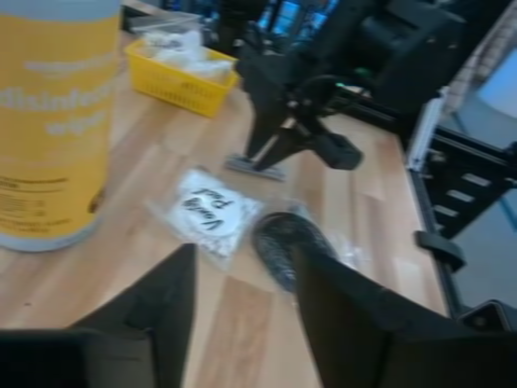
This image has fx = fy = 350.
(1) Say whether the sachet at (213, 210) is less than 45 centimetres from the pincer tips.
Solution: Yes
